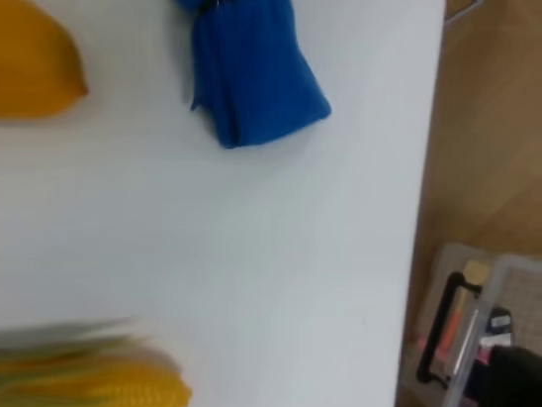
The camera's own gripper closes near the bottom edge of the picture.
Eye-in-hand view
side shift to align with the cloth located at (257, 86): right by 1.3cm
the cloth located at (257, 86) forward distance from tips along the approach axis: 19.9cm
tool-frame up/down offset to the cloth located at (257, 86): up by 3.2cm
